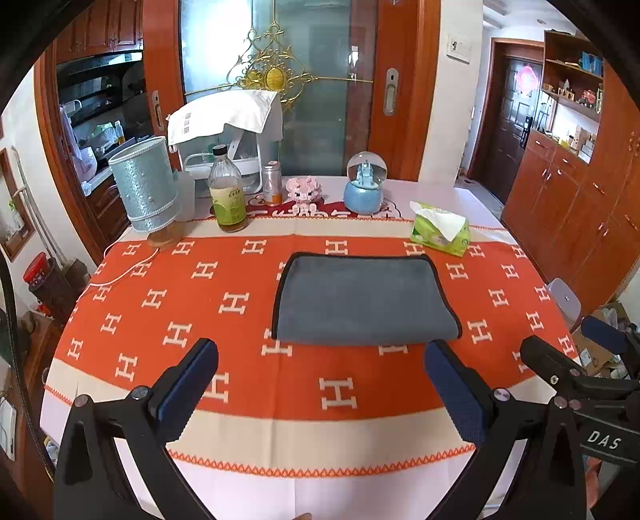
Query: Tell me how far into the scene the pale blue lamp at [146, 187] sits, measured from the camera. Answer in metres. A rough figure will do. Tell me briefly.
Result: Close to 0.39 m.
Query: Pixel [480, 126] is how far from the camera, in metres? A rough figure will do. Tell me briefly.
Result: Its depth is about 2.27 m.
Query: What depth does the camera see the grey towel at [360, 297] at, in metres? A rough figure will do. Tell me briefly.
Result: It's 0.41 m away.
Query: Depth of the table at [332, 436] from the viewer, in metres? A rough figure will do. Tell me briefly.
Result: I'd estimate 0.26 m.
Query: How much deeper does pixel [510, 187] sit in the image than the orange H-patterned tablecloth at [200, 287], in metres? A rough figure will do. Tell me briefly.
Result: About 1.73 m further away.
